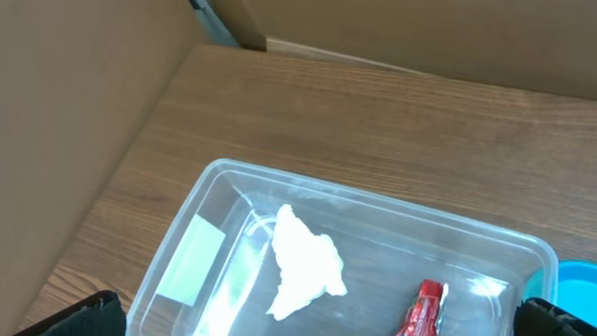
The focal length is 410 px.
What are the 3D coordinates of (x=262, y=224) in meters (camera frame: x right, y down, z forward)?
(-0.041, 0.065, 0.474)

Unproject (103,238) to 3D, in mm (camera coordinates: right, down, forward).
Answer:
(-252, 92, 544)

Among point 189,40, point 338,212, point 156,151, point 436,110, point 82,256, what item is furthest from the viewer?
point 189,40

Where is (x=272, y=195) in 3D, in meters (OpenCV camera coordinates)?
(-0.026, 0.029, 0.430)

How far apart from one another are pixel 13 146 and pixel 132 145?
0.158 meters

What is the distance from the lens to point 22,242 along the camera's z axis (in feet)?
1.667

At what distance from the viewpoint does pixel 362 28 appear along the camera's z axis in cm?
53.5

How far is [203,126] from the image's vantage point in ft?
1.943

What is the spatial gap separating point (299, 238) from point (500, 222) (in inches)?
8.16

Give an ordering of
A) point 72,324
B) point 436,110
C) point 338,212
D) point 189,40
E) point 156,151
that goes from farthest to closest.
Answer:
point 189,40 → point 156,151 → point 436,110 → point 338,212 → point 72,324

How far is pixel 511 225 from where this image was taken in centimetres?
40.3

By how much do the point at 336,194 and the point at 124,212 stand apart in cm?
32.7

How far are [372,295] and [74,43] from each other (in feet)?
1.506

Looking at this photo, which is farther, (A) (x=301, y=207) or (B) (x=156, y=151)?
(B) (x=156, y=151)

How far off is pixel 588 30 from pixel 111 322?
1.517ft

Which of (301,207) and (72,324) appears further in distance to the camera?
(301,207)

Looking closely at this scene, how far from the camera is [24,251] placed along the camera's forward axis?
0.512 m

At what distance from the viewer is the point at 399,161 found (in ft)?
1.557

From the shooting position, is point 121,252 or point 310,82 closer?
point 121,252

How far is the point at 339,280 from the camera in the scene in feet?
1.292

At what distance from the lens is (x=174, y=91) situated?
25.39 inches

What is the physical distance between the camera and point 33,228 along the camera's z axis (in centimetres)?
51.7

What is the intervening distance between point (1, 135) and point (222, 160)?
0.258 metres
